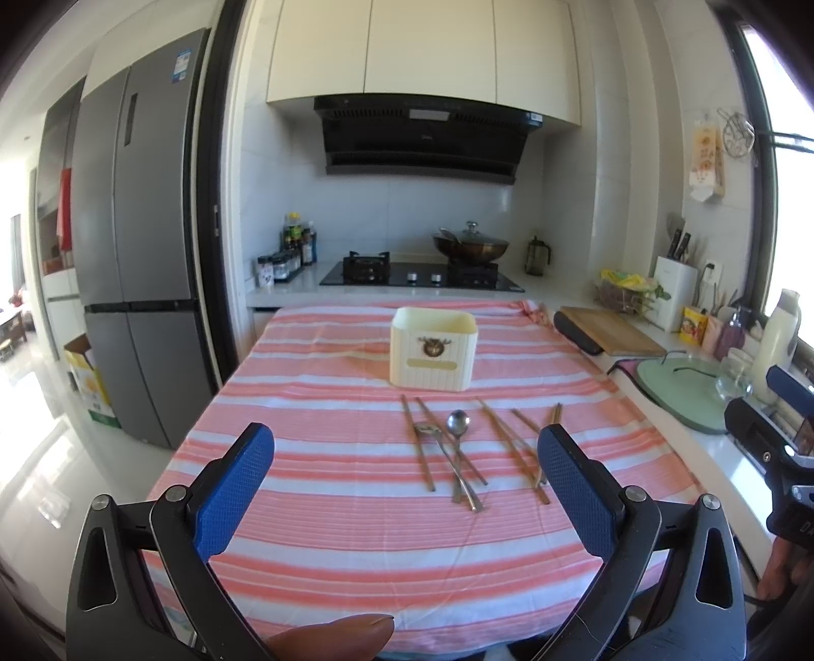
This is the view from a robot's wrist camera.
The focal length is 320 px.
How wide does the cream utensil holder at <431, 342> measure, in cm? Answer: 15.5 centimetres
